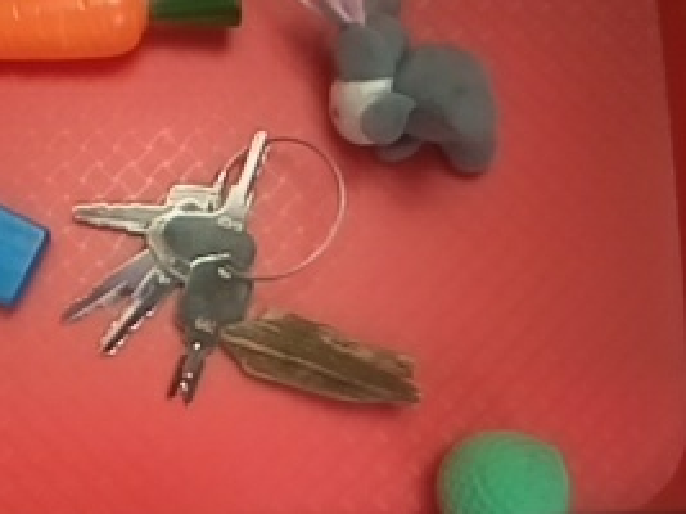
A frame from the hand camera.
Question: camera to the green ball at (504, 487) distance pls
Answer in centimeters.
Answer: 27.3 centimeters

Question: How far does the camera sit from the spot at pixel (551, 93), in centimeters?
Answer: 33.7 centimeters

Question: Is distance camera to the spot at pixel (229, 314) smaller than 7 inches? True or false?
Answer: False

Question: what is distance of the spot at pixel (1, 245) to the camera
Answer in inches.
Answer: 10.8 inches

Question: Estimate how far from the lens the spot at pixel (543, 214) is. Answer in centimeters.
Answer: 32.8 centimeters

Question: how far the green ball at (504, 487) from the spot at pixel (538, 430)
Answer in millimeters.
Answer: 45 millimeters

